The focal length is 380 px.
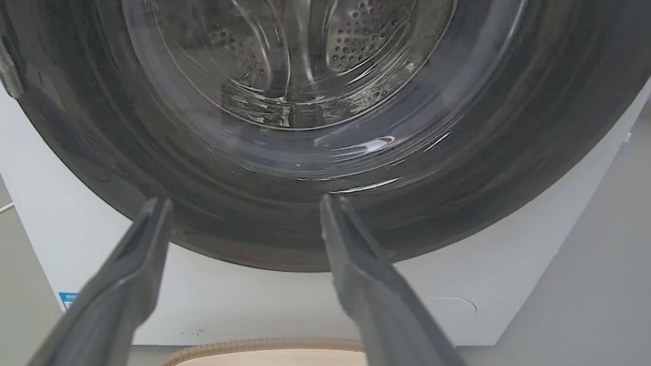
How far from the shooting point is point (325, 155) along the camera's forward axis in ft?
1.253

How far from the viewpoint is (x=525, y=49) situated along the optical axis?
0.319 m

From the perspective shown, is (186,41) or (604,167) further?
(604,167)

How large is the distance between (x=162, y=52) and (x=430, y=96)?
24.5cm

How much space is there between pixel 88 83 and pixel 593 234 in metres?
0.982

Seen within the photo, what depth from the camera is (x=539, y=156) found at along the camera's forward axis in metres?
0.352

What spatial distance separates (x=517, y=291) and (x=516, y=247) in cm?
8.7

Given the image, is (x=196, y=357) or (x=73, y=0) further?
(x=196, y=357)

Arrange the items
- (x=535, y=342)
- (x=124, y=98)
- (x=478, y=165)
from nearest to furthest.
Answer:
(x=124, y=98) < (x=478, y=165) < (x=535, y=342)

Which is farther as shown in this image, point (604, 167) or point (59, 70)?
point (604, 167)

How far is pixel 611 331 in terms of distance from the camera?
0.685 meters

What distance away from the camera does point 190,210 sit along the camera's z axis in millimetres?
338

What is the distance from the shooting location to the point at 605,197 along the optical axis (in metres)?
1.009

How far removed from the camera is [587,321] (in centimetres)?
69.7

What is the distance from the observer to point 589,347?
654 millimetres

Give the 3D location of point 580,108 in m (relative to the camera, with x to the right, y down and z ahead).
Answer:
(0.197, -0.058, 0.332)

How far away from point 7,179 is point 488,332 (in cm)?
63.4

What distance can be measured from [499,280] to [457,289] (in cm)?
5.1

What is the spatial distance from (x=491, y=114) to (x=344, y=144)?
0.415ft

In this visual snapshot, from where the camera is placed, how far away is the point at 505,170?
0.360m

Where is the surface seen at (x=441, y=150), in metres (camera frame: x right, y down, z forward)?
(0.100, -0.029, 0.360)

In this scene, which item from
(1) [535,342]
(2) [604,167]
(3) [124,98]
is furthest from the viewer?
(1) [535,342]

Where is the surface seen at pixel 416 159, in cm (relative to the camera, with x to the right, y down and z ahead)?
(7.9, -2.2, 36.5)
